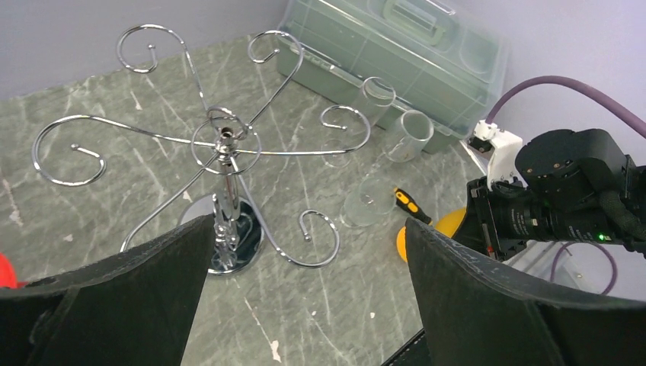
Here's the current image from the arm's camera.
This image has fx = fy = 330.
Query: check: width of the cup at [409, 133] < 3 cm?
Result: No
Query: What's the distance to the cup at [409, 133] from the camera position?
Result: 57.0 cm
